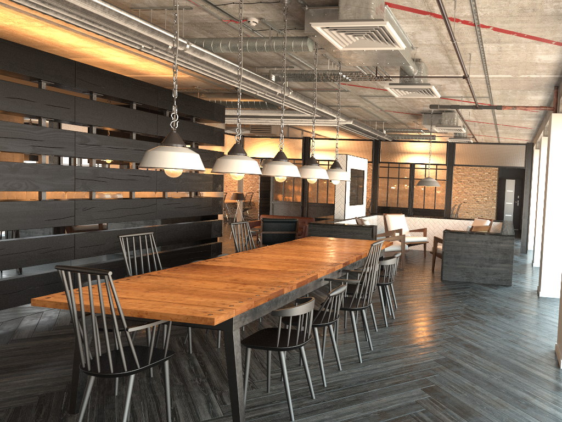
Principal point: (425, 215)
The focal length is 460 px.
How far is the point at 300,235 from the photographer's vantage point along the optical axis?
11246 mm

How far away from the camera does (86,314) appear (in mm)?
2585

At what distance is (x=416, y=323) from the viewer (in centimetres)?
511

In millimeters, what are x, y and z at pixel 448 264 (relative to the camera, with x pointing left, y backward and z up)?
(-381, -7557, -800)

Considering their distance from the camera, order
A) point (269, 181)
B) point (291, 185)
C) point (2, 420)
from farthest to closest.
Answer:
point (269, 181) > point (291, 185) > point (2, 420)

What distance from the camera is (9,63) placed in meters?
4.40

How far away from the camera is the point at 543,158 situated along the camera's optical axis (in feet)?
30.6

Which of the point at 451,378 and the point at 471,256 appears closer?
the point at 451,378

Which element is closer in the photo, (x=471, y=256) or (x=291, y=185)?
(x=471, y=256)

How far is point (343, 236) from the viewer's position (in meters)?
7.86

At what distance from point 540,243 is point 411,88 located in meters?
5.08

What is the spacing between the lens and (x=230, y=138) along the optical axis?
12176 millimetres

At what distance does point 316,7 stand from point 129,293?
2.80m

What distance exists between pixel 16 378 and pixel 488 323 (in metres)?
4.16

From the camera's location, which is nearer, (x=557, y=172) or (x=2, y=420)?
(x=2, y=420)

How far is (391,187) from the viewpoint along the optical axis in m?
13.1

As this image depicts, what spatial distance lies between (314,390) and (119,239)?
1.98 m

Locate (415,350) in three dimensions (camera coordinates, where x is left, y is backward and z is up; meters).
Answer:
(0.09, -4.26, -1.26)

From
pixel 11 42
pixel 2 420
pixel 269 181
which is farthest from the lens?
pixel 269 181

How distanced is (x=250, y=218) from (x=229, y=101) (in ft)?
35.7

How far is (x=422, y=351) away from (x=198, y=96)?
6.39m

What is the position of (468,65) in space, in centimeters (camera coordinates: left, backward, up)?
(-55, -584, 192)

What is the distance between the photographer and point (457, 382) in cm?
359
